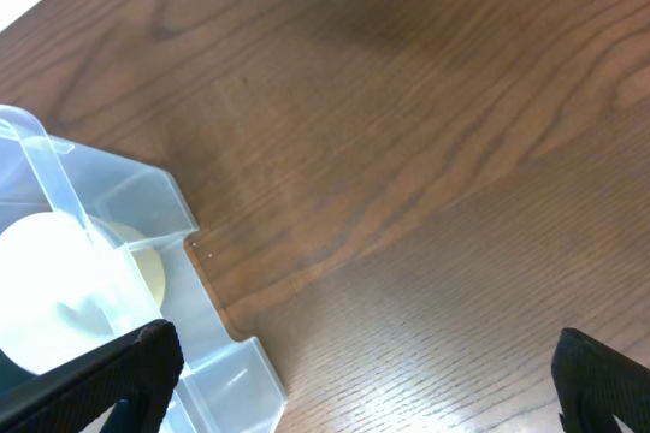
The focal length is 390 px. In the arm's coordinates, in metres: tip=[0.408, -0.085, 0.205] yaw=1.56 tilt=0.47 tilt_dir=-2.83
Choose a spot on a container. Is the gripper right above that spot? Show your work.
Container: pixel (45, 175)
Where the gripper would land: (405, 262)
Error right in the picture ≈ -0.187 m
Error up in the picture ≈ 0.056 m
Picture right, in the arm's axes = (cos(yaw), sin(yaw)) = (cos(1.56), sin(1.56)) = (0.011, 1.000)
Picture up, in the arm's axes = (-sin(yaw), cos(yaw)) = (-1.000, 0.011)
Move = error right * picture right + error up * picture up = -0.187 * (0.011, 1.000) + 0.056 * (-1.000, 0.011) = (-0.058, -0.186) m
Target = tip + move = (0.408, -0.085) + (-0.058, -0.186) = (0.350, -0.271) m
Length of the move = sqrt((-0.058)^2 + (-0.186)^2) = 0.195 m
Lined up (within 0.02 m)? 0.195 >= 0.02, so no
